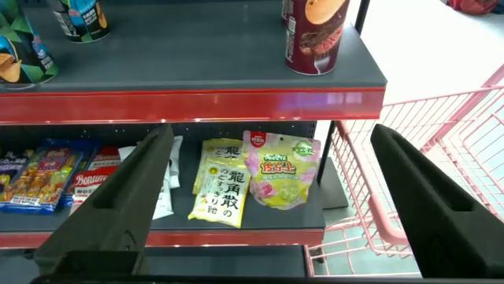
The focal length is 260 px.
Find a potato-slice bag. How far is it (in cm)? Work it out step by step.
Position in the image: (280, 156)
Opposite edges: (247, 167), (314, 176)
Size in pixels = √((314 − 247)² + (176 − 167)²) = 68 px
Real size ≈ 15.3 cm
Distance from the camera = focal length × real size / size in pixels = 260 × 15.3 / 68 = 58.5 cm
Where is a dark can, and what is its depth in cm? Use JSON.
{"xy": [28, 68], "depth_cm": 30.8}
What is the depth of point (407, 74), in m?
1.950
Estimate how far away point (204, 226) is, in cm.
62.6
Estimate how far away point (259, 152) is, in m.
0.578
